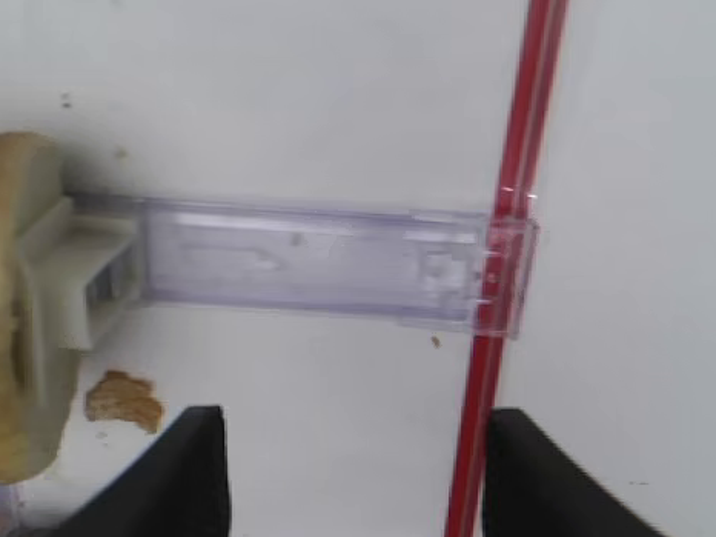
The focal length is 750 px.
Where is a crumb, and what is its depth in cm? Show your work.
Pixel: (123, 397)
Edge pixels: (88, 392), (163, 408)
Size in pixels = sqrt((163 - 88)^2 + (408 - 392)^2) = 77 px
Real size: about 2.5 cm
Depth = focal length * real size / size in pixels = 750 * 2.5 / 77 = 24.4 cm
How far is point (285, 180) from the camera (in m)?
0.219
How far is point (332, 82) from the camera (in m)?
0.207
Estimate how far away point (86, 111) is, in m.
0.213
